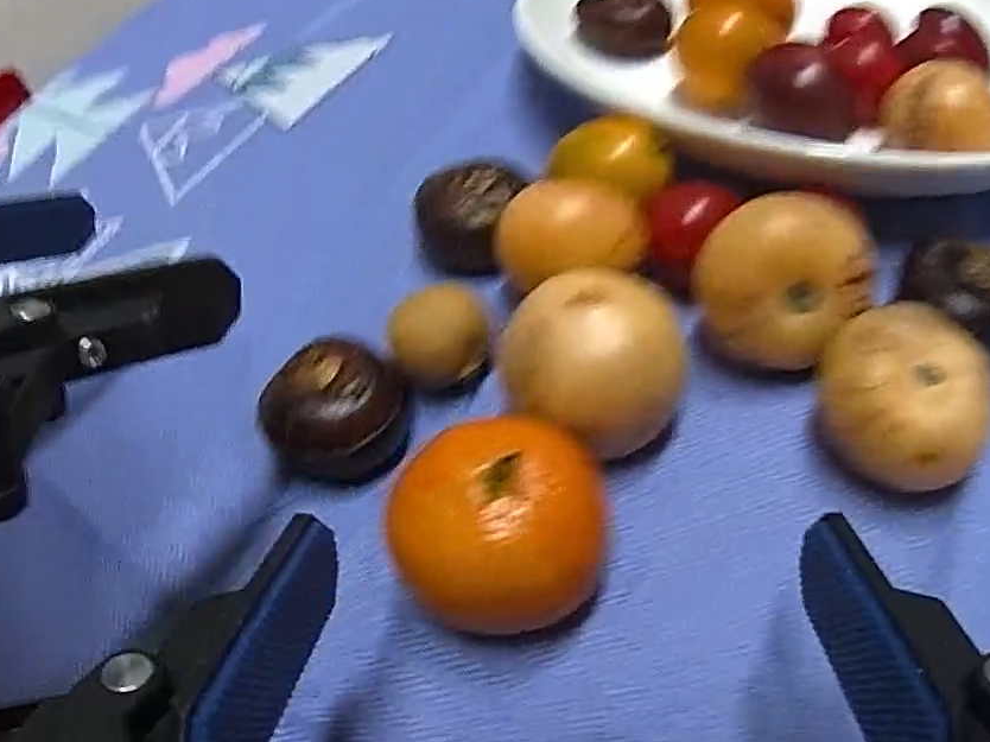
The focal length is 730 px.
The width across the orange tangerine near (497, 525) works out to 1.7 in.
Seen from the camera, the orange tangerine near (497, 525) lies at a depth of 5.1 in.
